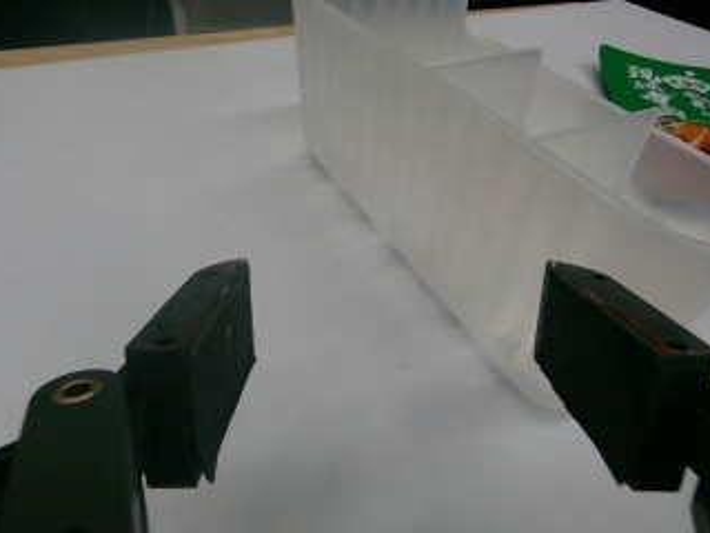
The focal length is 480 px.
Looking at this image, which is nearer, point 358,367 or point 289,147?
point 358,367

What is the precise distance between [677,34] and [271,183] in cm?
52.3

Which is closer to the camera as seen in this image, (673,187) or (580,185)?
(580,185)

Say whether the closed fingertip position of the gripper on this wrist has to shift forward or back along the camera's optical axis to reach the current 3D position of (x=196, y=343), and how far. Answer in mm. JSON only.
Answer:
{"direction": "back", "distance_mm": 43}

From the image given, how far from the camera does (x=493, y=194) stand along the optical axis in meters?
0.16

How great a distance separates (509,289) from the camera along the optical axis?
17.2 cm

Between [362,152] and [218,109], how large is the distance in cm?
15.2

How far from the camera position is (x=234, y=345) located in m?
0.09

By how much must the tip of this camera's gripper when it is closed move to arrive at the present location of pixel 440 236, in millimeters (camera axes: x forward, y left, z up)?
(86, -27, 20)

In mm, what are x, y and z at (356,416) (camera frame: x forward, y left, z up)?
(176, 0, -55)

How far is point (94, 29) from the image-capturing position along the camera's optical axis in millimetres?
1488

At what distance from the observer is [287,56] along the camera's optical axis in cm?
40.5

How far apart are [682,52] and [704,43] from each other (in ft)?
0.18

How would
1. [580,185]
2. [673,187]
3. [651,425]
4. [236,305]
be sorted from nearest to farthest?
[651,425] < [236,305] < [580,185] < [673,187]

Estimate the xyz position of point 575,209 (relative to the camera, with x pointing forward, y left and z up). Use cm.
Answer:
(13.3, -6.1, 1.6)

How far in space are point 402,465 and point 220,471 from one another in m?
0.06

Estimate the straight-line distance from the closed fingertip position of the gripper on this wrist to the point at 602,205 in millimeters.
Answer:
61

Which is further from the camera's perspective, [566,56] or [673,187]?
[566,56]

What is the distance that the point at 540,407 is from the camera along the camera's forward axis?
7.24 inches

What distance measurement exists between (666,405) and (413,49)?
0.910 ft

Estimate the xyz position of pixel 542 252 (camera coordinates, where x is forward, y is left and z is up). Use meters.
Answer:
(0.151, -0.058, 0.004)

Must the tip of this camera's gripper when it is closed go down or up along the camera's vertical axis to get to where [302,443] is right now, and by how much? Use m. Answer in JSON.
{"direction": "down", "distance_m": 0.054}

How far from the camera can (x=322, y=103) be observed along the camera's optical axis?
0.832 feet

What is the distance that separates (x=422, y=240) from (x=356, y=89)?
0.247ft

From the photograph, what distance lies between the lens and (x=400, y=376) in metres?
0.19

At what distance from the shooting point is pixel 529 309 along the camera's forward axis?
16.6 cm

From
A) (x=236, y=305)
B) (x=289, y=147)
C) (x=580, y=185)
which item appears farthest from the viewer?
(x=289, y=147)
